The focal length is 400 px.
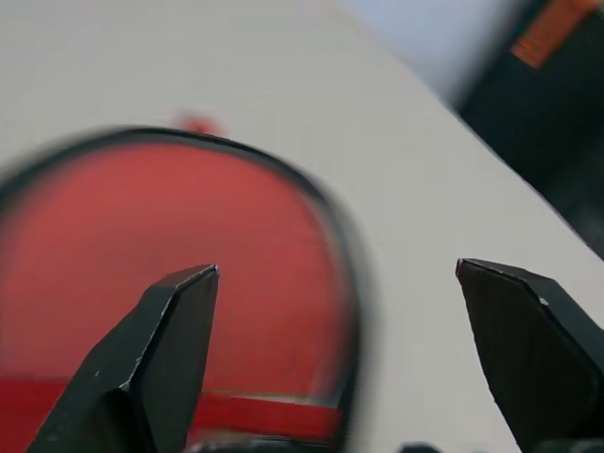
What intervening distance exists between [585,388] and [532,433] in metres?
0.018

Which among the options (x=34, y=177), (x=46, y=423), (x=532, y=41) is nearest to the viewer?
(x=46, y=423)

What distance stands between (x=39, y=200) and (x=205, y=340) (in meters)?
0.147

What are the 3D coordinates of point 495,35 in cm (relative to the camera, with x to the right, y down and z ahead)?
(43.1, -42.6, 90.3)

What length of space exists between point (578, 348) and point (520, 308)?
0.048 feet

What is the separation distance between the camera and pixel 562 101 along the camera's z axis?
84.1cm

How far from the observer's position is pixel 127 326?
0.069 m

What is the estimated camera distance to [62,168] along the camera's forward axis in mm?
206

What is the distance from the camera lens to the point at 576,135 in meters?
0.839

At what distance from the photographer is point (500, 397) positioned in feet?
0.278

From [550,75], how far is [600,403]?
0.984m

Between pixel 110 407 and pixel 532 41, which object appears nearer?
pixel 110 407

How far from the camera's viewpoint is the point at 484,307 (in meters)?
0.092

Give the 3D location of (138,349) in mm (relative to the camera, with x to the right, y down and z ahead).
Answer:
(-26, 20, 63)

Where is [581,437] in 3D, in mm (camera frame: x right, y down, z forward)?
(44, 33, 64)

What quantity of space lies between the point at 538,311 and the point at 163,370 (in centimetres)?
6.7

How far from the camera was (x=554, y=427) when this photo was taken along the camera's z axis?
68mm

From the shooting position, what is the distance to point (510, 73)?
893mm

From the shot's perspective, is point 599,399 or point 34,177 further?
point 34,177

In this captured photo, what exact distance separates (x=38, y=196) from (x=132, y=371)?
17.1cm

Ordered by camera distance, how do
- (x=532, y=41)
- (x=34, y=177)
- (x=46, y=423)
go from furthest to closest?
(x=532, y=41) → (x=34, y=177) → (x=46, y=423)

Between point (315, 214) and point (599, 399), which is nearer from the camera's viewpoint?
point (599, 399)

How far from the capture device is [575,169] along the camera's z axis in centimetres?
85.4
